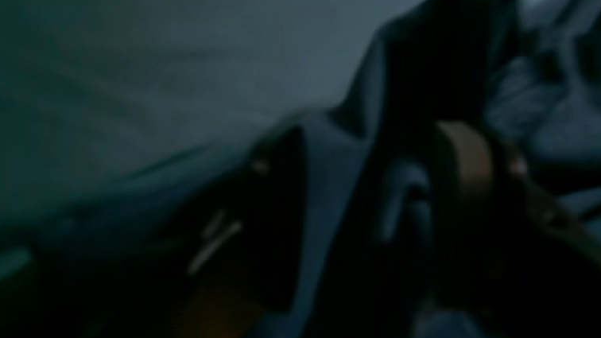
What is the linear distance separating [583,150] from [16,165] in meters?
0.250

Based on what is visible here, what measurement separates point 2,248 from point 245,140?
0.098 meters

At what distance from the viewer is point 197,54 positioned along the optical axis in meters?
0.208

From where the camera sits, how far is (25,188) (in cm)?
18.8

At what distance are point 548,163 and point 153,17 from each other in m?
0.193

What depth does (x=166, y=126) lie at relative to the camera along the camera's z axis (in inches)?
7.87

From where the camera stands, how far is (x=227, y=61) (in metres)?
0.209

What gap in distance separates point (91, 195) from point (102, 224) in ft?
0.042

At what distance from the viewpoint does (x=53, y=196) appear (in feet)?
0.618

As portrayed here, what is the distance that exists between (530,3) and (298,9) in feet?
0.468

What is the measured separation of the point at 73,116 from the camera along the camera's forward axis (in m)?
0.195

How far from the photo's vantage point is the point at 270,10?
217mm

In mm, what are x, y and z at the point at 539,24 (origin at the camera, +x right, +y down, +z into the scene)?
(138, -84, 234)

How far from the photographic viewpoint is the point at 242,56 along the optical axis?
0.692ft

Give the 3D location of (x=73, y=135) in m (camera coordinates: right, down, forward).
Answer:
(-0.088, -0.013, 0.193)

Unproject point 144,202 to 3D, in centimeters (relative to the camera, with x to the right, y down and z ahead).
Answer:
(-6.2, 1.4, 19.0)

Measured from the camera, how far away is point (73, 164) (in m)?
0.191

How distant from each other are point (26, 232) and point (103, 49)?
0.260ft
